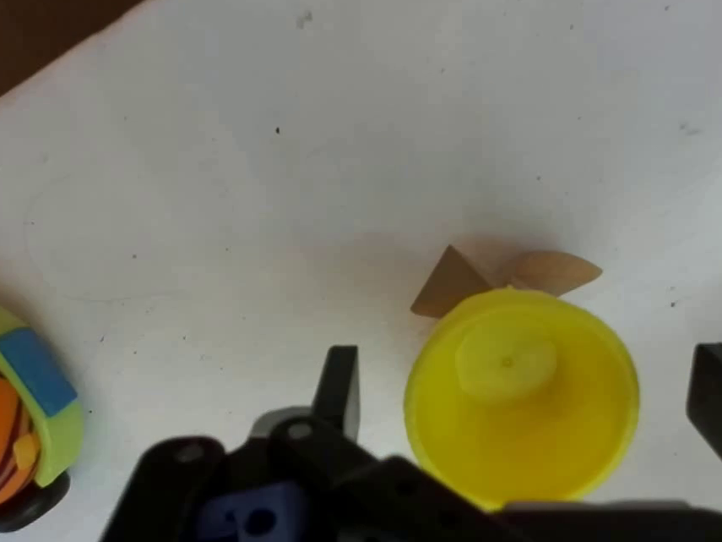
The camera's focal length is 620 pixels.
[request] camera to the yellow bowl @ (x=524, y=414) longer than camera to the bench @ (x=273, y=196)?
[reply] nope
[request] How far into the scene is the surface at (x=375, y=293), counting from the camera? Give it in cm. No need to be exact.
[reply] 23 cm
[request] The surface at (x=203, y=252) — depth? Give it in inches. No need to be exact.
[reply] 9 in
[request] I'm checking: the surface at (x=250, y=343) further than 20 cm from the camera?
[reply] yep
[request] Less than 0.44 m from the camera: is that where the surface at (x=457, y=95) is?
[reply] yep
